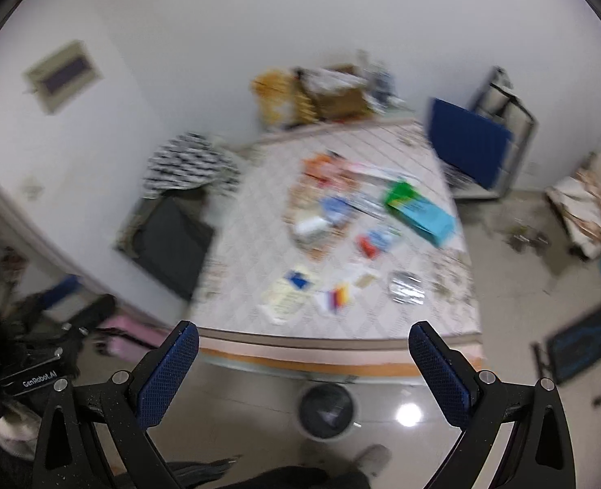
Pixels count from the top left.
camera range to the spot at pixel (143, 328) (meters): 1.106
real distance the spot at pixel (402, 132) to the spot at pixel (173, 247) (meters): 1.222
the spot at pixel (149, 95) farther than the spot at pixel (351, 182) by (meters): 0.336
